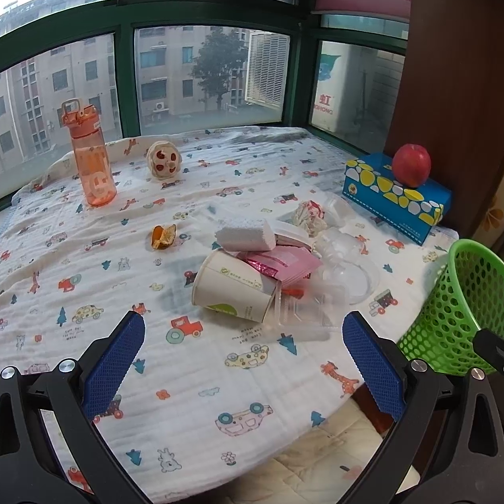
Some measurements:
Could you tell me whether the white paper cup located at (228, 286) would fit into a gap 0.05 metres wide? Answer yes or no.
No.
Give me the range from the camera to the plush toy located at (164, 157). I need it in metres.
0.496 metres.
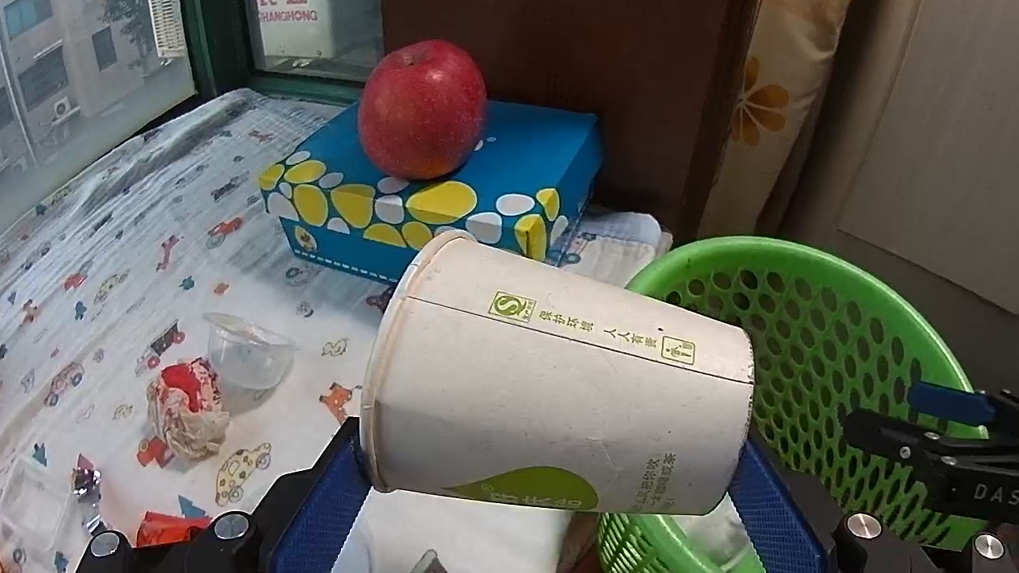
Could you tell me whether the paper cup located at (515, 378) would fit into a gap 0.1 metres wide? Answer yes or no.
Yes.
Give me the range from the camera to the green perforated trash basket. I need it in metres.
0.343 metres.
